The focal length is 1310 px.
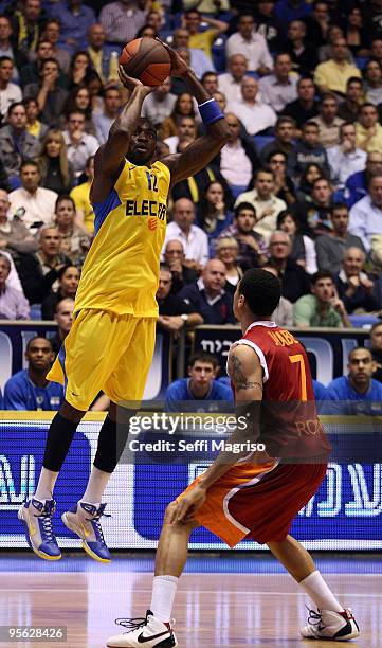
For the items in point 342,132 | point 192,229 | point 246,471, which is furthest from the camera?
point 342,132

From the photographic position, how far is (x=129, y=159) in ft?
26.4

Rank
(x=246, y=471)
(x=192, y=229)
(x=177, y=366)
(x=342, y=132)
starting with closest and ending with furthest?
(x=246, y=471) < (x=177, y=366) < (x=192, y=229) < (x=342, y=132)

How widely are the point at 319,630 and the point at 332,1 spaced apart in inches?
531

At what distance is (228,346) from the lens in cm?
1187

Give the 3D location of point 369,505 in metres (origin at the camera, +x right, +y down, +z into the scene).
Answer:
(1.51, 1.53, 11.01)

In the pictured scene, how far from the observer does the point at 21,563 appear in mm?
10273

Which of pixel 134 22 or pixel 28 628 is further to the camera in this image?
pixel 134 22

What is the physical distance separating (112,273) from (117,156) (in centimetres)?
72

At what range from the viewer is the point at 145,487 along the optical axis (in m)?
10.8

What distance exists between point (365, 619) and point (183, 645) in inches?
60.6

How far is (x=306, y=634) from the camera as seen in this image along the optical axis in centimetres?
725

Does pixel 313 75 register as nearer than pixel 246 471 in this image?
No

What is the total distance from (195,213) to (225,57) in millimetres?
3742

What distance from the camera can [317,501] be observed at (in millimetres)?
10984

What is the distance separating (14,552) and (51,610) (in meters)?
3.08

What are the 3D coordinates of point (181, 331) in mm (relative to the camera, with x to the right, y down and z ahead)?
(-85, 71, 11680)

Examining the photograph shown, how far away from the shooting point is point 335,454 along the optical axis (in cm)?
1101

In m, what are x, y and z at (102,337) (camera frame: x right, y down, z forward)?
(-0.53, 0.08, 7.82)

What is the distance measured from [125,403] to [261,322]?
1.38m

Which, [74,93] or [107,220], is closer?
[107,220]

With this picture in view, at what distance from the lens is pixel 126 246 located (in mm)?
7879

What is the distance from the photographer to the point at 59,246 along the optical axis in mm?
13172
